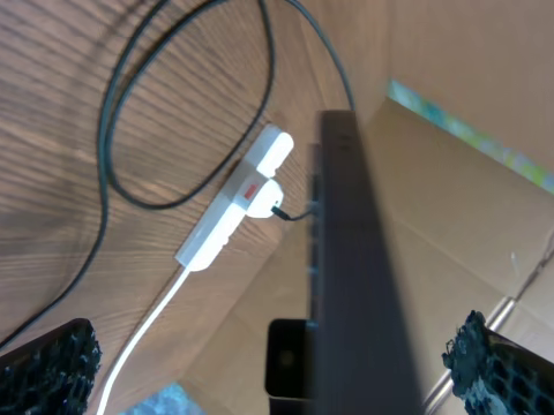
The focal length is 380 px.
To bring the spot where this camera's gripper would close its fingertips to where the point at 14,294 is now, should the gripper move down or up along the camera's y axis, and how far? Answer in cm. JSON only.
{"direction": "down", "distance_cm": 3.3}

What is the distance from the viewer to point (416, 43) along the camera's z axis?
584 millimetres

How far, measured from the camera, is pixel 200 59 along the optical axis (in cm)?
29.5

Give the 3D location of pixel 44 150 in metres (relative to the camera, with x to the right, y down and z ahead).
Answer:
(-0.144, -0.035, 0.234)

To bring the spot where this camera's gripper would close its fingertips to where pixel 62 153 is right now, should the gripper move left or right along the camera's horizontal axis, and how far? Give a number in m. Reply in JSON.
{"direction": "left", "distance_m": 0.140}

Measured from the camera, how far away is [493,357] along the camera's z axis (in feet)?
0.267

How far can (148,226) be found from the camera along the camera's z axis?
1.236 ft

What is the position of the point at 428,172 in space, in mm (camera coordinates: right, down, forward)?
(314, -73, 770)

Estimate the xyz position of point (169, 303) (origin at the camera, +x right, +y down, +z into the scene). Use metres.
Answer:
(-0.153, 0.137, 0.534)

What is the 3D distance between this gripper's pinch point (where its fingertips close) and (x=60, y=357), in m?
0.049

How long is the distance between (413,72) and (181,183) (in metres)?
0.493

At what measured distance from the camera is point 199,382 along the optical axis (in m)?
0.838

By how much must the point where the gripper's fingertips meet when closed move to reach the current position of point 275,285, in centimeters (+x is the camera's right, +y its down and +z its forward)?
(-0.4, 13.6, 72.4)

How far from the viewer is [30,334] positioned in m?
0.329

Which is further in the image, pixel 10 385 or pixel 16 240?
pixel 16 240

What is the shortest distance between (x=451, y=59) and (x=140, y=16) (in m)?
0.492

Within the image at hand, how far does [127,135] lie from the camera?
281 mm

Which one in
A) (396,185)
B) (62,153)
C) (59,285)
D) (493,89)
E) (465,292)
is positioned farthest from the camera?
(396,185)

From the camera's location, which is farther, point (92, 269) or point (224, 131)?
point (224, 131)

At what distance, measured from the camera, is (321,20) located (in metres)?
0.403

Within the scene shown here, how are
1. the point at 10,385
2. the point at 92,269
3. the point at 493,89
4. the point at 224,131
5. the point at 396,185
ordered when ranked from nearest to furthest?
1. the point at 10,385
2. the point at 92,269
3. the point at 224,131
4. the point at 493,89
5. the point at 396,185

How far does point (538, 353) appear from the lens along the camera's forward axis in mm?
671

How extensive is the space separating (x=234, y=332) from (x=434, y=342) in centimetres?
41.3

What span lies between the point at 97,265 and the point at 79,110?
6.53 inches

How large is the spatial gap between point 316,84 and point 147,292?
34.1 centimetres

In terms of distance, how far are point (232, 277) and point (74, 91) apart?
518mm

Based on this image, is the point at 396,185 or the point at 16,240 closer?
the point at 16,240
